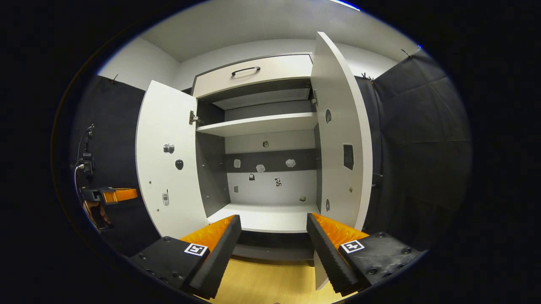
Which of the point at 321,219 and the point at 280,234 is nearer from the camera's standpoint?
the point at 321,219

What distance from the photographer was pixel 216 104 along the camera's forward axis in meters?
0.623

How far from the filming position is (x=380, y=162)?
83.4 centimetres

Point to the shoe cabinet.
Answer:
(262,126)

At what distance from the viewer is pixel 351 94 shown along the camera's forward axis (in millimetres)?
140

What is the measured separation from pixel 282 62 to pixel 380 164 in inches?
41.90

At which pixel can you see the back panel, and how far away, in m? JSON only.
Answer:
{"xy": [270, 186], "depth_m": 0.773}

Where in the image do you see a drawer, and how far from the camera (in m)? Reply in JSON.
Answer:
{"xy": [253, 73], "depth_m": 0.427}

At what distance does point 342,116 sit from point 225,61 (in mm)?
1481

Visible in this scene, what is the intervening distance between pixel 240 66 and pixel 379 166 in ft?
3.911

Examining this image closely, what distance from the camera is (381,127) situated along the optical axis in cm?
81.9

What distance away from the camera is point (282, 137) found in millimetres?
751

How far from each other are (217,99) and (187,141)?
26.2 cm

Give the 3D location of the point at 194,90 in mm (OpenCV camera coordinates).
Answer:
(-341, -328, 464)

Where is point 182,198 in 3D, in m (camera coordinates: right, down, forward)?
(-0.314, 0.172, 0.383)

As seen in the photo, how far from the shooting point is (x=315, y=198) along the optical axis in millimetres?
733

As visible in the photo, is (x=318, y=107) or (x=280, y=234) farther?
(x=280, y=234)

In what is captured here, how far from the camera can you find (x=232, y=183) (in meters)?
0.807

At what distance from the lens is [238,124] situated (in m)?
0.478
